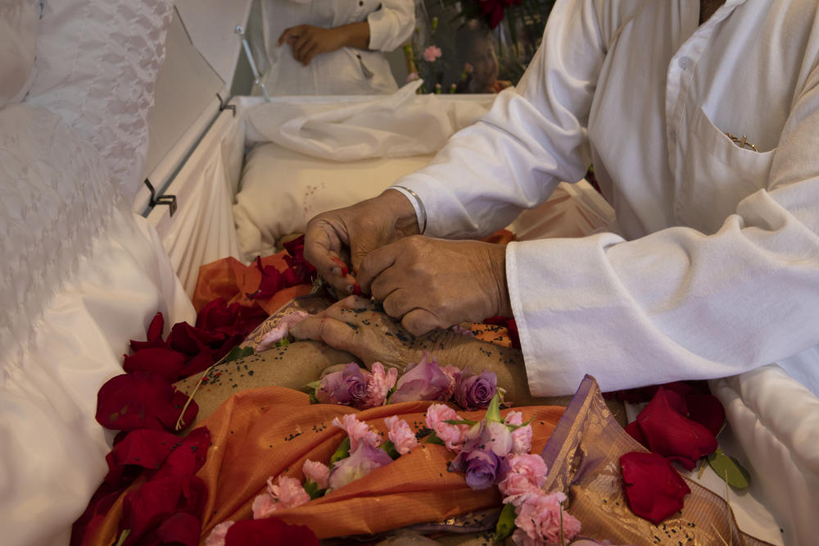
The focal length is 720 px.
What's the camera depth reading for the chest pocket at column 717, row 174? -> 64.2 centimetres
